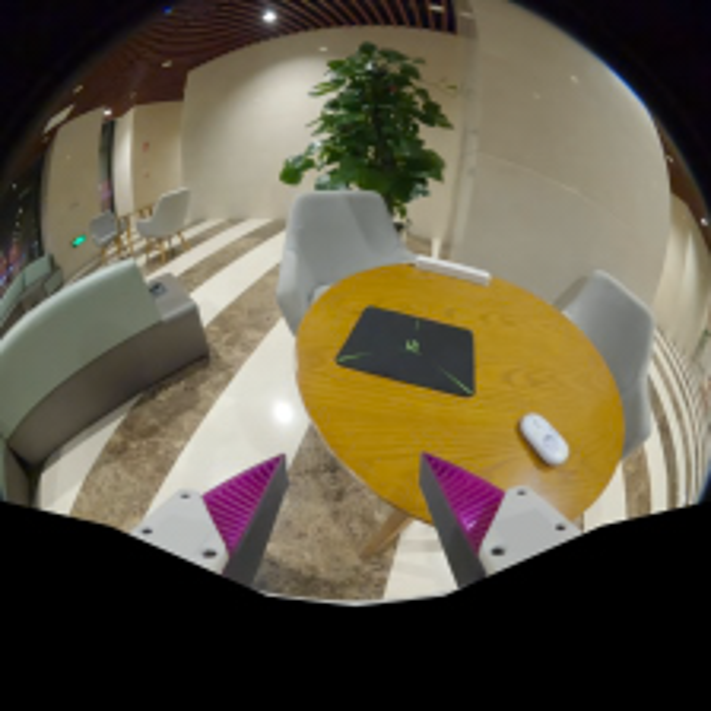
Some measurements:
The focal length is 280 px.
[request] Would you say the large potted plant at (376, 122) lies more than 20 in from where the camera is?
[reply] Yes
[request] Point (293, 449) closer than point (560, 439)?
[reply] No
[request] What's nearer the camera in this picture, the white mouse at (547, 439) or the black mouse mat at (411, 347)?
[reply] The white mouse
[request] For the round wooden table at (382, 398) and point (119, 369), whose distance to the camera is larger?
[reply] Point (119, 369)
[request] Give the depth of point (195, 411) relative to the camera. No need to be exact.
[reply] 49 in
